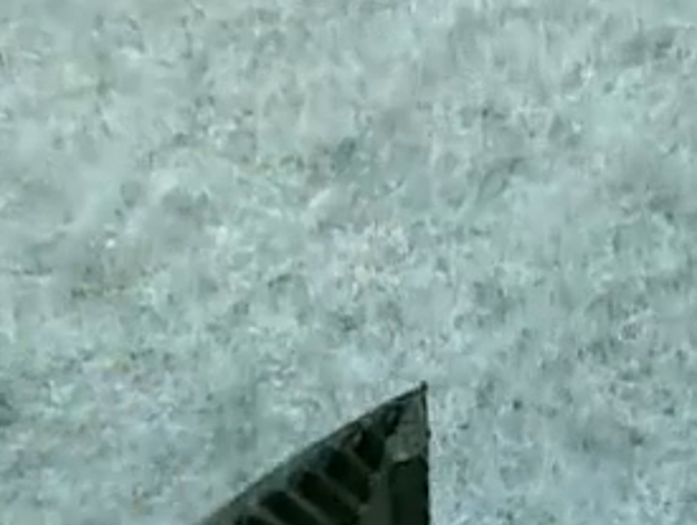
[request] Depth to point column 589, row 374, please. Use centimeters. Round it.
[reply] 16
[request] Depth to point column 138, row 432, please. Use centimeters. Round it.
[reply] 17
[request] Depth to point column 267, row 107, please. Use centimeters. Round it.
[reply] 18
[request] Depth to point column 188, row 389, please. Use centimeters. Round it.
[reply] 17
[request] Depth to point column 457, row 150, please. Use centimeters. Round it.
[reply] 17
